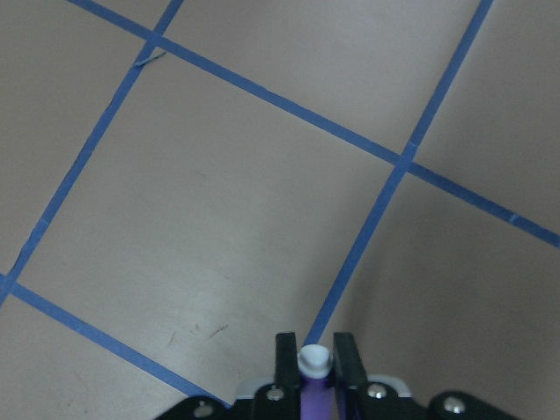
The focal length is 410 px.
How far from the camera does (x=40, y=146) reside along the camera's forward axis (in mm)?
350

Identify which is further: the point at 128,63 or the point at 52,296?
the point at 128,63

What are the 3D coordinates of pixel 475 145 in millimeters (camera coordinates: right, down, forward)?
(164, -54, 342)

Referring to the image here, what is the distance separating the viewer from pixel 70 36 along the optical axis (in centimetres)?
36.0

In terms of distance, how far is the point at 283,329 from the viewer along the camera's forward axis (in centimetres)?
32.8

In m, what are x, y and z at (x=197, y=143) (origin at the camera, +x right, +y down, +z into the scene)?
(-0.070, -0.056, 0.347)

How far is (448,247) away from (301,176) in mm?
134

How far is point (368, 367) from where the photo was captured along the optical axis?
32.3cm

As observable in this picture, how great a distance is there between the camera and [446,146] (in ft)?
1.125

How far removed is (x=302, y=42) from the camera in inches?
14.01

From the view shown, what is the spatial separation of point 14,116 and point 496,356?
0.448m

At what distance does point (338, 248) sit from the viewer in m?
0.335

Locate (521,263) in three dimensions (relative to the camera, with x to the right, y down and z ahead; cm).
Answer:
(19.7, 4.4, 33.1)

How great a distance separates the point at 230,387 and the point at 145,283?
108 mm

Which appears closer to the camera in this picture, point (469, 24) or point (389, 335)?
point (389, 335)

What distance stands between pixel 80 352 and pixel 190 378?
0.300ft

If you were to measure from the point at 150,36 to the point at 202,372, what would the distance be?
0.948ft

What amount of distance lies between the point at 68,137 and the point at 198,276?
0.164 m

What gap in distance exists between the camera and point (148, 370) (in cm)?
32.6

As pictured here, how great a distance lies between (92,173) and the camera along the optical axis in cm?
34.6

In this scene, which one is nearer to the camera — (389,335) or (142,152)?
(389,335)
